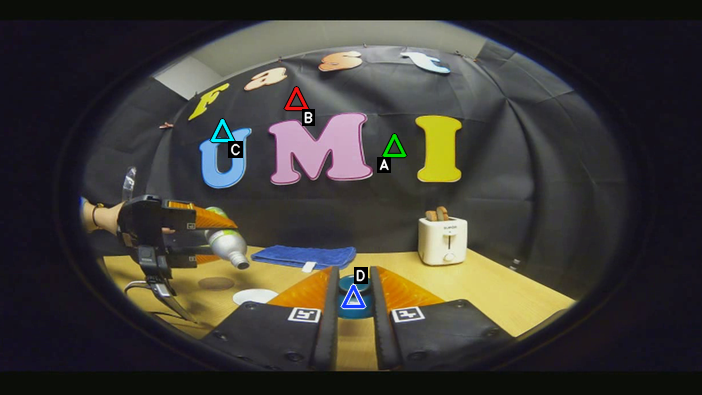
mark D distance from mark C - 0.92m
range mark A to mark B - 0.43m
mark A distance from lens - 0.53m
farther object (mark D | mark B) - Mark B
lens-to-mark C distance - 0.59m
